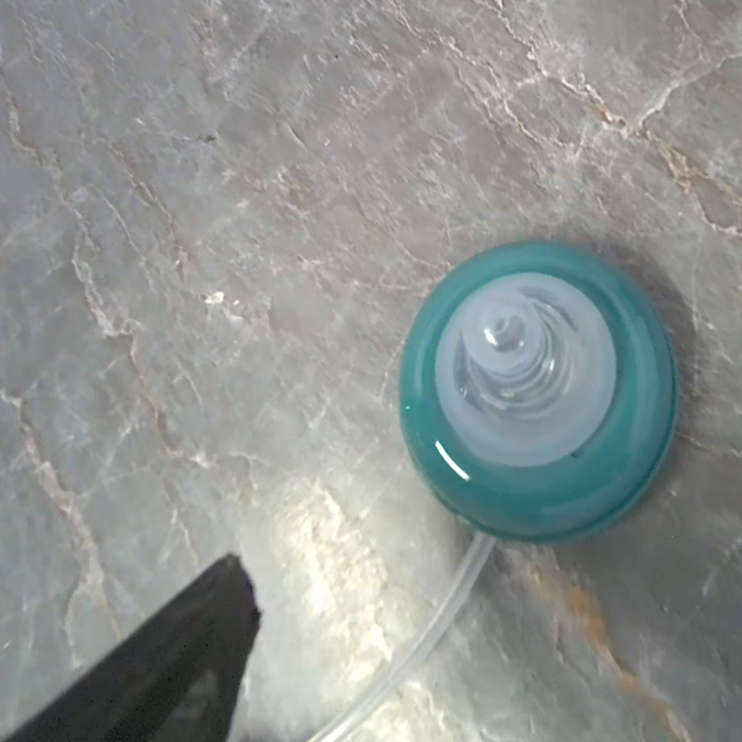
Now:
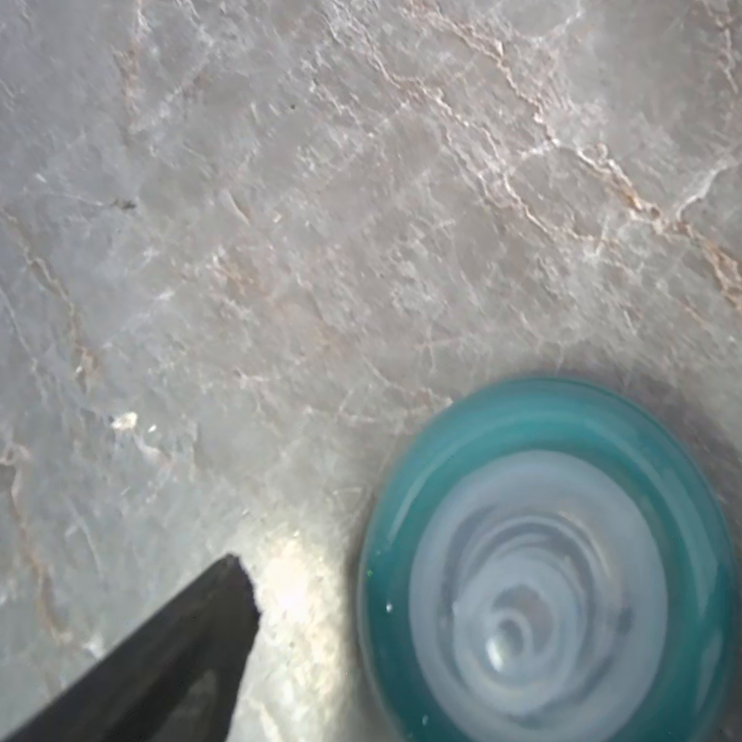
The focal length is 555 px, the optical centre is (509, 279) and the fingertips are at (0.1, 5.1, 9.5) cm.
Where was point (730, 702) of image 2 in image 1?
[673, 467]
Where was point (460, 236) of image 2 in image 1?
[470, 148]
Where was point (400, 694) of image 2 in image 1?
[426, 447]
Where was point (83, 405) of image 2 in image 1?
[182, 288]
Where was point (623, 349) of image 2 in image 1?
[597, 225]
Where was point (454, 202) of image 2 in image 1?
[465, 123]
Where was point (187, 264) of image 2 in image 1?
[258, 180]
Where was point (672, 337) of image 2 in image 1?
[634, 215]
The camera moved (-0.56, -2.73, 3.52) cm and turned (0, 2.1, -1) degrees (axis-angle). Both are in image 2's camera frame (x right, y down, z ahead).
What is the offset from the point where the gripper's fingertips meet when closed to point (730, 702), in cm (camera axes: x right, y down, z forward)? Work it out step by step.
Same point in image 1: (673, 467)
Lens distortion: small
With the camera's turn undone = (673, 467) rotated by (0, -2.1, 1) degrees = (648, 468)
Shift in y = 468 - 702 = -234 px
Pixels from centre = 468 - 279 = 189 px
Depth = (focal length * move down - pixels from centre * move ahead) / shift = (555 * (-2.73) - 189 * 3.52) / (-234) = (-1515.15 - 665.28) / (-234) = -2180.43 / (-234) = 9.3 cm
Right of the camera: about 3.7 cm
Down from the camera: about 6.7 cm
From the fingertips = (right, down, depth) - fingertips = (3.7, 6.7, 9.3) - (0.1, 5.1, 9.5) = (3.6, 1.6, -0.2) cm
If I closed now, would that point be between the fingertips? maybe
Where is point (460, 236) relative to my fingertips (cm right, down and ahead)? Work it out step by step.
Same point in image 1: (470, 148)
Lens distortion: small, but non-square pixels can throw off triangulation
Depth: about 13.1 cm
Right of the camera = (x - centre x) * depth / focal length = (460 - 509) * 13.1 / 555 = -1.2 cm
Down from the camera = (y - centre y) * depth / focal length = (236 - 279) * 13.1 / 555 = -1.0 cm
From the fingertips = (right, down, depth) - fingertips = (-1.2, -1.0, 13.1) - (0.1, 5.1, 9.5) = (-1.3, -6.1, 3.6) cm
If I closed now, would that point be between the fingertips? no
